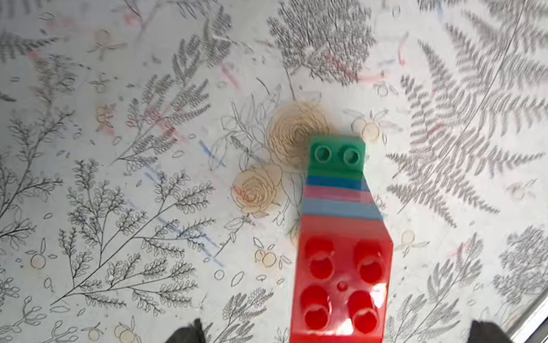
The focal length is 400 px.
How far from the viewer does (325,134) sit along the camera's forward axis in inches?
9.51

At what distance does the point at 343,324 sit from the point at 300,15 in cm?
16.2

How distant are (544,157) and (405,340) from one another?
0.140m

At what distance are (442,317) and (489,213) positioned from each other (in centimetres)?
7.0

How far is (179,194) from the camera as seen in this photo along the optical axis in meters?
0.260

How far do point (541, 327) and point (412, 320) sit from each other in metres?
0.084

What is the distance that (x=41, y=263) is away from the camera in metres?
0.279

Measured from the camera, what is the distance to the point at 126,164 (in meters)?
0.259

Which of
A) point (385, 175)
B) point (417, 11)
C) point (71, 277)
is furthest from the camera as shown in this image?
point (71, 277)

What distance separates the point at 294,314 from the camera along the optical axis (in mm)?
139

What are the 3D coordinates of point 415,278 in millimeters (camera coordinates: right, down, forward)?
(91, 63, 255)

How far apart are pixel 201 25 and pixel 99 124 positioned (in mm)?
83

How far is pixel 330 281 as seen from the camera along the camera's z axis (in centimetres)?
13.5

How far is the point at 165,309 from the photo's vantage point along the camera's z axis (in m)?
0.277

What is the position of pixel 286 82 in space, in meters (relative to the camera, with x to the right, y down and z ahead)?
(0.009, -0.050, 0.238)

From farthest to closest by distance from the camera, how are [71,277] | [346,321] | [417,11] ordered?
[71,277]
[417,11]
[346,321]

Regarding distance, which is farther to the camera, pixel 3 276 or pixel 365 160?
pixel 3 276

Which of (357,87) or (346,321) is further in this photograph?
(357,87)

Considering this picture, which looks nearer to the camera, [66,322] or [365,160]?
[365,160]

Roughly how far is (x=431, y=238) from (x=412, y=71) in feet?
0.323

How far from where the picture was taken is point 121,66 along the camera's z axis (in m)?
0.247

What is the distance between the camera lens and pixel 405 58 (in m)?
0.227

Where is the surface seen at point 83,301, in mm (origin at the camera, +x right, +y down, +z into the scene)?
(-115, 73, 281)
